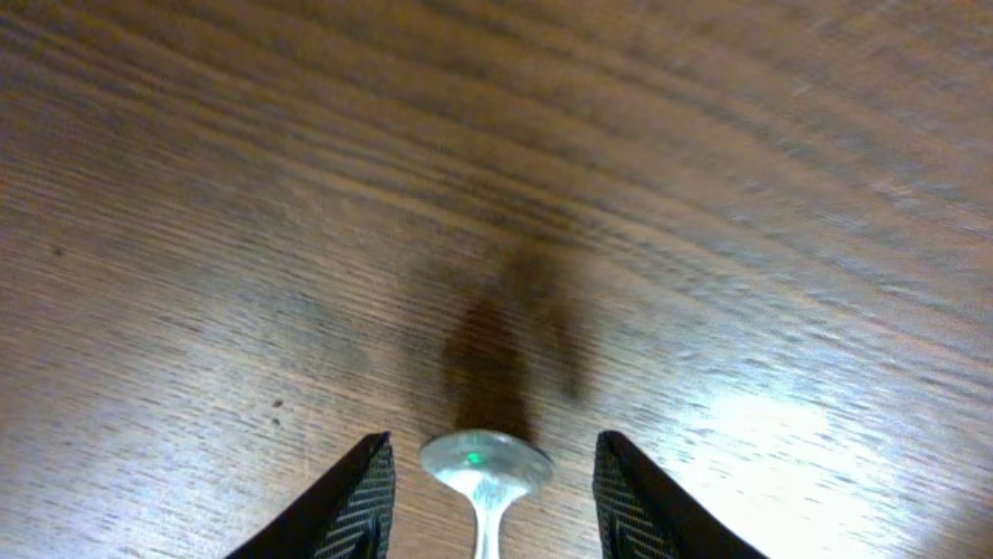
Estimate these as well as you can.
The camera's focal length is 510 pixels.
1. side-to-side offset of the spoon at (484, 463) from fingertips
2 millimetres to the left
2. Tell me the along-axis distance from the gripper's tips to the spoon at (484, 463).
7 millimetres
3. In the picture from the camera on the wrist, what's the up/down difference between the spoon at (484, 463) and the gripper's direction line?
9 millimetres down
